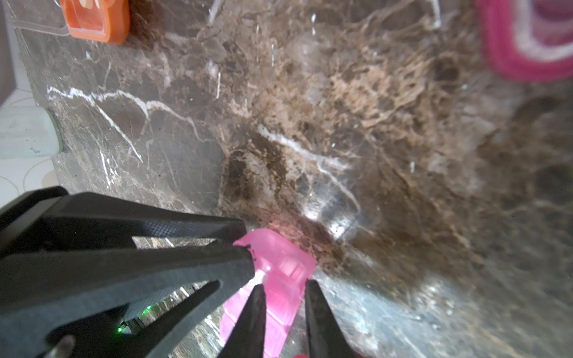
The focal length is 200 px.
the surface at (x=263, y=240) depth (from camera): 106 mm.
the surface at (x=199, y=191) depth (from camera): 143 mm.
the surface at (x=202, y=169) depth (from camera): 134 mm.
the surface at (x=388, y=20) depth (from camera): 64 mm.
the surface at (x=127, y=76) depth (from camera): 153 mm.
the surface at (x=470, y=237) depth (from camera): 68 mm.
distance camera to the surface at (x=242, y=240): 105 mm.
